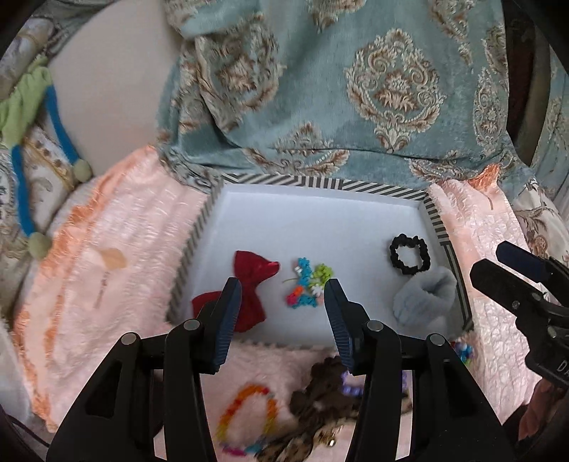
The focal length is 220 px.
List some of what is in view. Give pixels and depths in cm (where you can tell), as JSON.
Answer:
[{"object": "red bow", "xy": [249, 288], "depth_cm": 21.5}, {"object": "striped box", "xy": [320, 185], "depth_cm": 31.3}, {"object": "orange bead bracelet", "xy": [247, 419]}]

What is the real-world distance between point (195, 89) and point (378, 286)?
418 millimetres

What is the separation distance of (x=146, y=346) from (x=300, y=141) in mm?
384

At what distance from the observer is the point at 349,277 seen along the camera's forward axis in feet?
0.80

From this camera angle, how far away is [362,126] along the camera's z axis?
35.0 cm

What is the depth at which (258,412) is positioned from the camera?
151mm

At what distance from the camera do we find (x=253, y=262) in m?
0.24

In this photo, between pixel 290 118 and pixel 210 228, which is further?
pixel 290 118

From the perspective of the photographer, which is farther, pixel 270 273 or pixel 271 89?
pixel 271 89

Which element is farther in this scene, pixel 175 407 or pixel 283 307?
pixel 283 307

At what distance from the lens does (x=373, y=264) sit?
253mm

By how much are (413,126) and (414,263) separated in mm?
279

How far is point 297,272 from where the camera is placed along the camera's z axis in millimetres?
241

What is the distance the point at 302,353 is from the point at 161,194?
1.110 feet

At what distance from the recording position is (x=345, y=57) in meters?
0.29

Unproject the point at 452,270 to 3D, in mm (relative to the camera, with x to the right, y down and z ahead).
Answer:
(220, 48, 217)

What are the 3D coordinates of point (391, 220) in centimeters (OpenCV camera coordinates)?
(16.3, -1.8, 29.8)

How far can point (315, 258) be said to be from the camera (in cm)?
26.0
